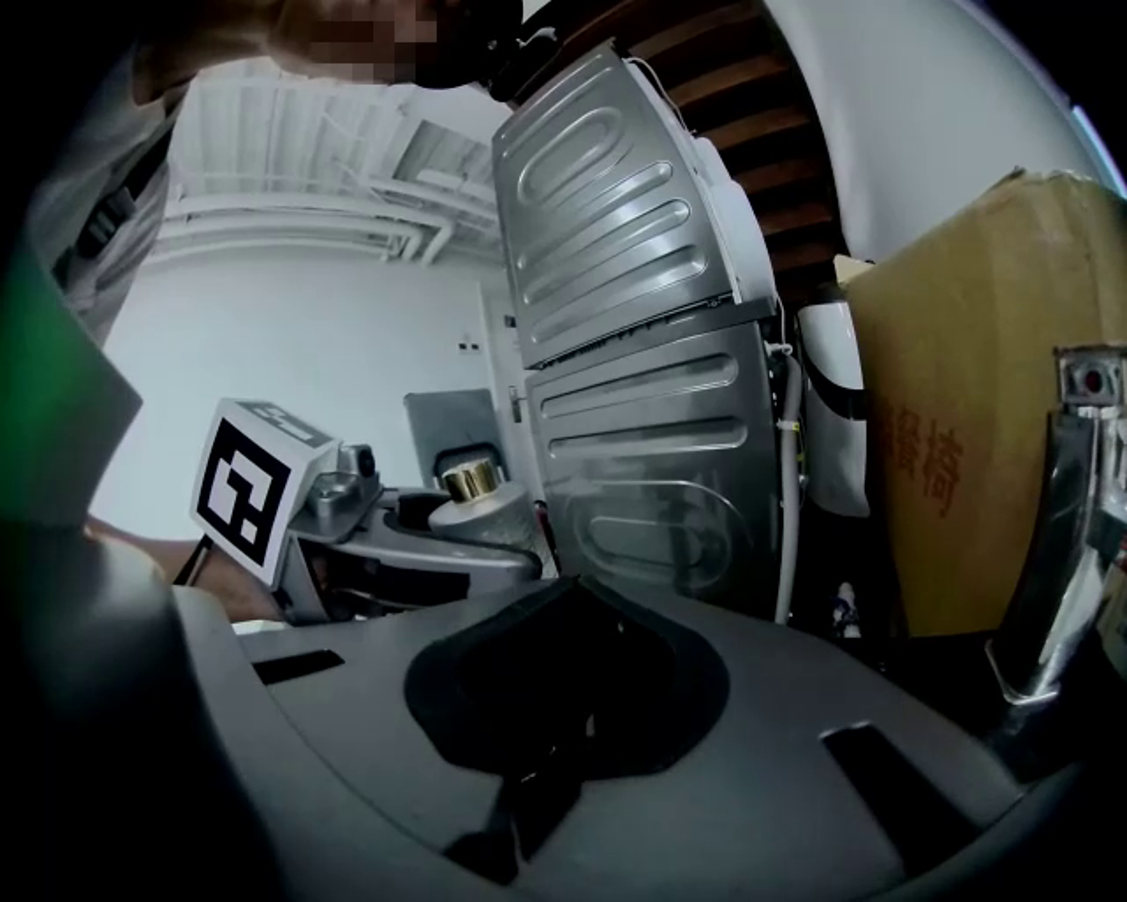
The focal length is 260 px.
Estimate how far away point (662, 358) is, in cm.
39.5
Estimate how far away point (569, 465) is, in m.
0.571
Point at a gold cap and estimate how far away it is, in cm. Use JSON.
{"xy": [471, 480], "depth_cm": 14.3}
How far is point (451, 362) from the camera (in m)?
1.921
